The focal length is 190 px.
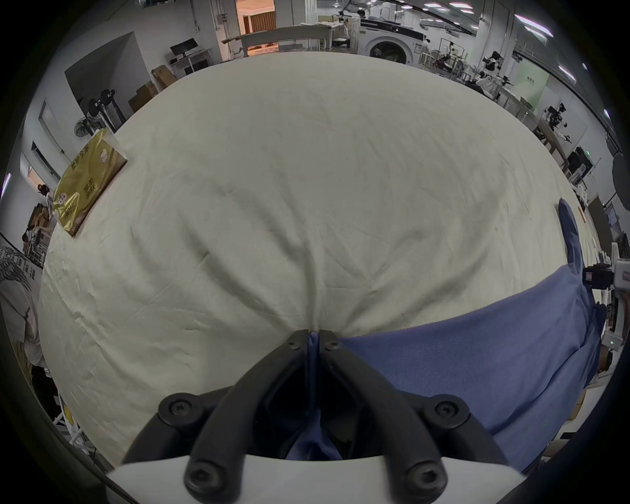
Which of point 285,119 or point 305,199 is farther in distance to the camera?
point 285,119

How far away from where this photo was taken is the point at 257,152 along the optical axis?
0.478 feet

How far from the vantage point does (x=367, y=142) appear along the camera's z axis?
0.476ft

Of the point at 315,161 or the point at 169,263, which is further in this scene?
the point at 315,161

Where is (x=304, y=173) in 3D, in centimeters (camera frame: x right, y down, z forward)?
(-0.9, -6.1, 13.4)

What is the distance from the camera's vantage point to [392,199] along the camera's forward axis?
13.0cm

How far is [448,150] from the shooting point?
0.496 feet

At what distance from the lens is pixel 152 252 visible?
11.0 centimetres

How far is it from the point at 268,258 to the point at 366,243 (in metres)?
0.07

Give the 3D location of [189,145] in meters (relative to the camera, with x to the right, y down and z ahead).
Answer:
(-0.146, -0.123, 0.158)

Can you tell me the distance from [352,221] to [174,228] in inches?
5.40

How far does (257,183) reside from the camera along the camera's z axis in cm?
13.0

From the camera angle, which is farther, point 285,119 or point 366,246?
point 285,119

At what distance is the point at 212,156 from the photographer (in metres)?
0.15

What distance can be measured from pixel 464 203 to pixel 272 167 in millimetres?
173

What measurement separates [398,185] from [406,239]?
4.5 centimetres

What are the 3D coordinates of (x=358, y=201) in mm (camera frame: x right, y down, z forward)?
(31, -37, 129)

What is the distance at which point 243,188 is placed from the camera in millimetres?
128

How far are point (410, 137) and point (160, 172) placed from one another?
0.889ft

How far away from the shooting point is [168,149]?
0.16m

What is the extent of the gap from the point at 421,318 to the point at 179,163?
0.874ft
